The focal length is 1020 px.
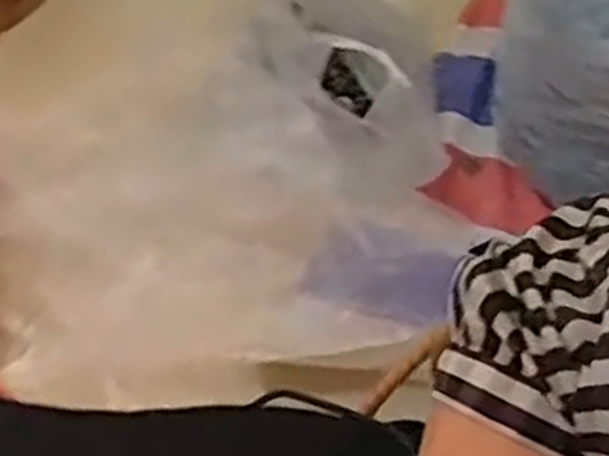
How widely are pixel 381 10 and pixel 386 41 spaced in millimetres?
32

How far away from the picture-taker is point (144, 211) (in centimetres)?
104.1

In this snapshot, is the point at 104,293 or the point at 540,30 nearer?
the point at 540,30

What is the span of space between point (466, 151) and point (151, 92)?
32.4 cm

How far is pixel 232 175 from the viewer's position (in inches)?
39.89

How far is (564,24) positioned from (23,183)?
551 millimetres

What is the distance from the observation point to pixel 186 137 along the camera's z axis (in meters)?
1.02

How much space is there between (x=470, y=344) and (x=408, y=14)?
714 mm

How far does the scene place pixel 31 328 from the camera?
40.68 inches

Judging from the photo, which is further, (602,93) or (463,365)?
(602,93)

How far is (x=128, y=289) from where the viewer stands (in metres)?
0.99

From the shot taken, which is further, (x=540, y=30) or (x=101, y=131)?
(x=101, y=131)

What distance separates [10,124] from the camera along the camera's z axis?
1.03 meters

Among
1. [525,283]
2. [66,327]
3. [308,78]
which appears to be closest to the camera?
[525,283]

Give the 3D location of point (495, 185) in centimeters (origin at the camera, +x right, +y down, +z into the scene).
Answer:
(19.2, -4.3, 101.2)

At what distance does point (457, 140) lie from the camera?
1.05 meters

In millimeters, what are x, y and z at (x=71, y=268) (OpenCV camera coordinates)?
(-230, 39, 1042)

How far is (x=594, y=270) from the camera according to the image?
0.37m

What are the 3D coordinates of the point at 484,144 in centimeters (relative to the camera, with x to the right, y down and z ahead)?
(18.8, -8.7, 105.0)

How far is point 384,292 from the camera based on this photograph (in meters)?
0.93

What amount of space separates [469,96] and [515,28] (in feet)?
0.61

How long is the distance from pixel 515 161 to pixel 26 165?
1.588 ft

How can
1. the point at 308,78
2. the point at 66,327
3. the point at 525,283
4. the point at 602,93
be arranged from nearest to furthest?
the point at 525,283 < the point at 602,93 < the point at 308,78 < the point at 66,327
